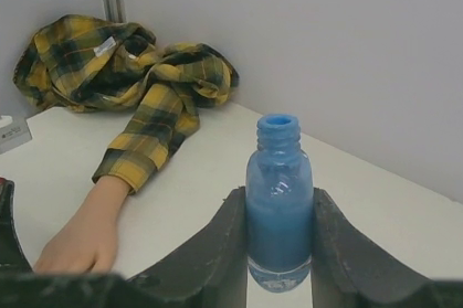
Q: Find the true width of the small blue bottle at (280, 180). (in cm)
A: about 1.9 centimetres
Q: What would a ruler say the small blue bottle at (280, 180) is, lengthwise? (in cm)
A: about 5.4 centimetres
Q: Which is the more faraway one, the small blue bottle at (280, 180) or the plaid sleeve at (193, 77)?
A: the plaid sleeve
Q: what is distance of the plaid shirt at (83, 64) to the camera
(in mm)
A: about 788 millimetres
